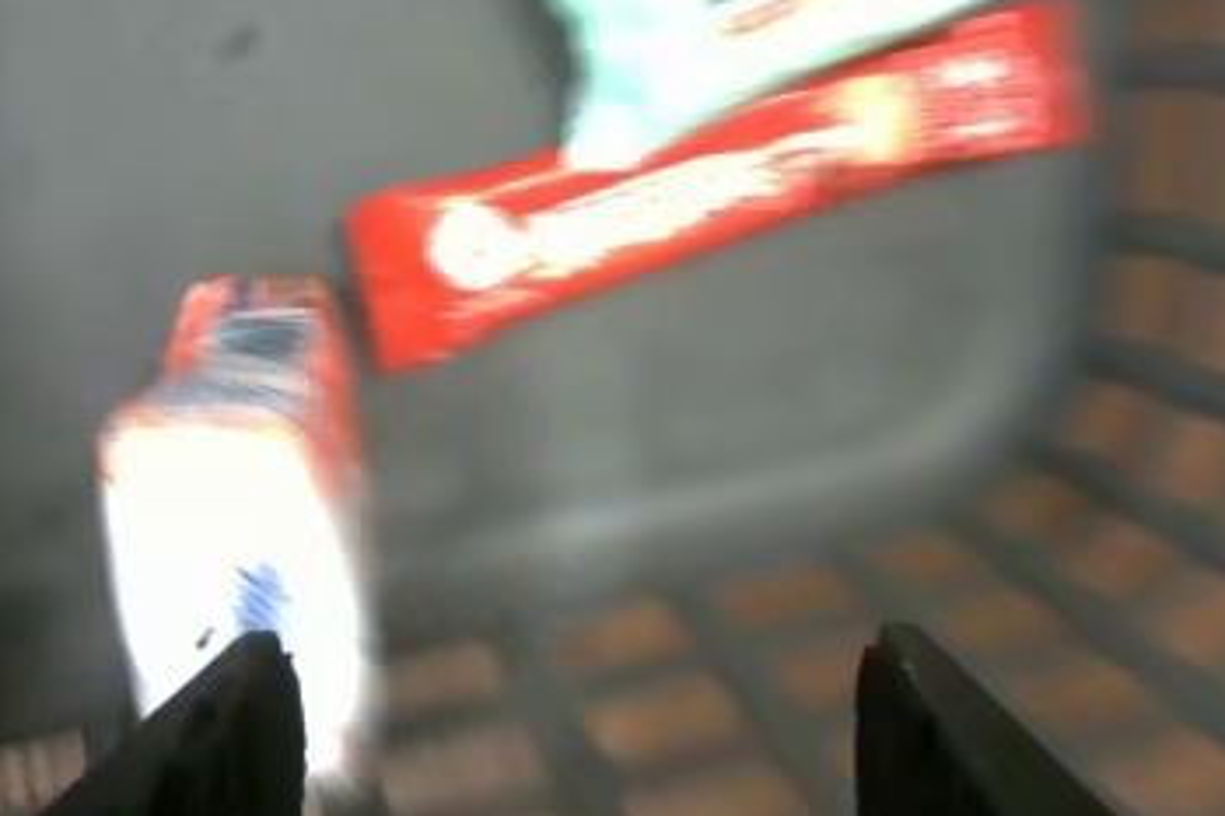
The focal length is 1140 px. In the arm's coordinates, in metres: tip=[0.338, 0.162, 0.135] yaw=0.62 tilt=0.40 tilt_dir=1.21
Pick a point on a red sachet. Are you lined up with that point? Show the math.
Red sachet: pixel (502, 239)
Spot straight below the gripper: (366, 322)
Error right in the image ≈ 0.025 m
Error up in the image ≈ 0.014 m
Image right, in the arm's axes = (cos(yaw), sin(yaw)) = (cos(0.62), sin(0.62)) = (0.814, 0.581)
Image up, in the arm's axes = (-sin(yaw), cos(yaw)) = (-0.581, 0.814)
Move = error right × image right + error up × image up = 0.025 × (0.814, 0.581) + 0.014 × (-0.581, 0.814) = (0.012, 0.026) m
New position = tip + move = (0.338, 0.162) + (0.012, 0.026) = (0.350, 0.188) m
Distance to move = √(0.012² + 0.026²) = 0.029 m
Lined up (within 0.02 m)? 0.029 ≥ 0.02, so no
